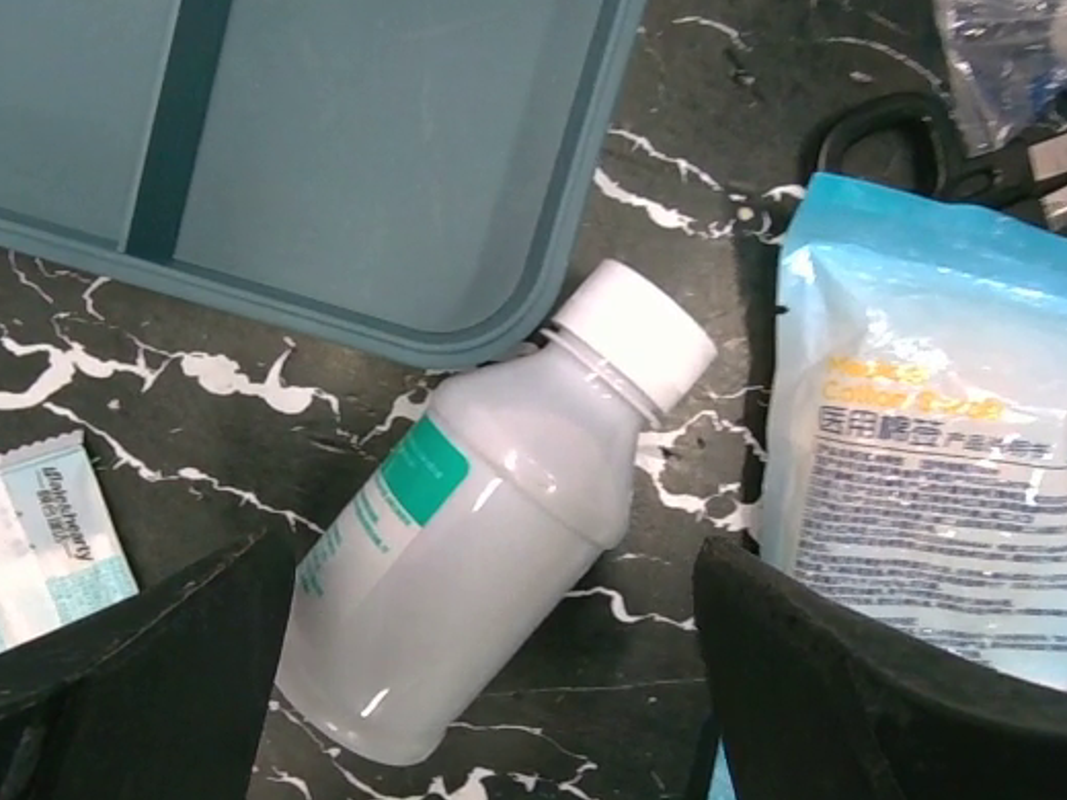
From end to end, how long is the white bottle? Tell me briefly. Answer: About 9.8 centimetres, I think.
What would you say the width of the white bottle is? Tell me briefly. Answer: It measures about 4.1 centimetres.
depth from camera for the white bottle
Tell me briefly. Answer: Estimated at 13.8 centimetres.
